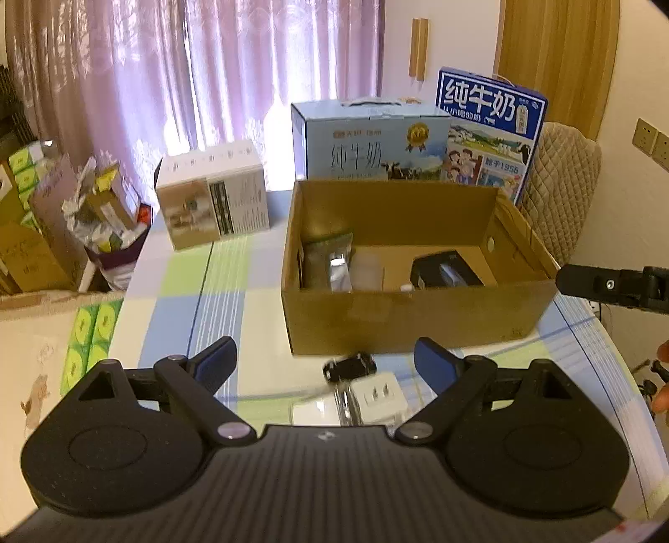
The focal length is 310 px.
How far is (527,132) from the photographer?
47.2 cm

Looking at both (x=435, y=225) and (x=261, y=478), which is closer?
(x=261, y=478)

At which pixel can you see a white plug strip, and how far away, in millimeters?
[378,396], 308 millimeters

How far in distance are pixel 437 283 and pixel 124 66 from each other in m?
1.459

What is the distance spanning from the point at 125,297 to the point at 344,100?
508 mm

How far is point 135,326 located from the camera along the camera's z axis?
39.2 cm

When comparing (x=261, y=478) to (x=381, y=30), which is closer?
(x=261, y=478)

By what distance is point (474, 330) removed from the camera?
13.56 inches

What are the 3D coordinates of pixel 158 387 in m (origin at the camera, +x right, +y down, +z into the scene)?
(-0.053, 0.038, 0.082)

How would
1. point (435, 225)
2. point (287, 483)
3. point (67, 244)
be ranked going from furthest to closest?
point (67, 244)
point (435, 225)
point (287, 483)

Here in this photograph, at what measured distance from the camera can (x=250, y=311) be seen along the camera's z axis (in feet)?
1.386

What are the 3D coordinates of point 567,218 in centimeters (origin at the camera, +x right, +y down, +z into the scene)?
(75.7, -14.9, 75.5)

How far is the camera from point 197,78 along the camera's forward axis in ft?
3.498

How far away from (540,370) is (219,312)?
406mm

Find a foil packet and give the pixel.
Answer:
[330,269]

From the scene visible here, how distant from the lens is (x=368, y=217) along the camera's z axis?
0.478 metres

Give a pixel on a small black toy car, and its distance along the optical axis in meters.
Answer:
(349,366), 0.344 meters

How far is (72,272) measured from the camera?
0.824 meters

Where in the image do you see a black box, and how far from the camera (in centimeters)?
(445, 269), 41.9 centimeters

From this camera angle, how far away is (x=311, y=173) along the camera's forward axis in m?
0.491

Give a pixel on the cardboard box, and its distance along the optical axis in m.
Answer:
(410,317), 0.316 m

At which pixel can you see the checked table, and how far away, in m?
(188, 301), 0.430 m

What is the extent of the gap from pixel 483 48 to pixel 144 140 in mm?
1392
